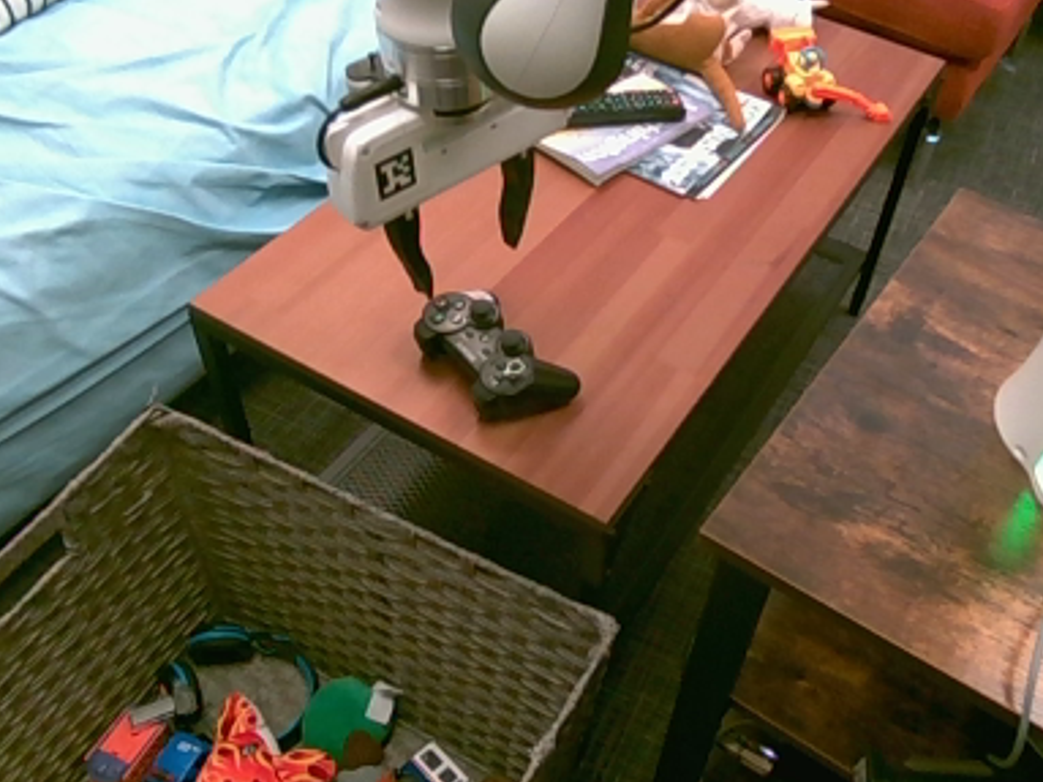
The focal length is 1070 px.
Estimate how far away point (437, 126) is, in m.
0.73
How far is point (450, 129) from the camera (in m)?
0.75
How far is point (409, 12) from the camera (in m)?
0.66
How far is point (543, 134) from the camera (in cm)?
81.3
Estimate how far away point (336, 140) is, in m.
0.70
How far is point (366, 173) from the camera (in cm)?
71.2
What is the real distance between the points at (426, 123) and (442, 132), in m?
0.02
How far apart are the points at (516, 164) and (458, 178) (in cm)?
6.2
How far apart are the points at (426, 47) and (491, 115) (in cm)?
9.6
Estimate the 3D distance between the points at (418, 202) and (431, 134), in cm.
5.1
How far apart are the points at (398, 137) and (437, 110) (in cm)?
3.2
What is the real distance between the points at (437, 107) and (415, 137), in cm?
2.9
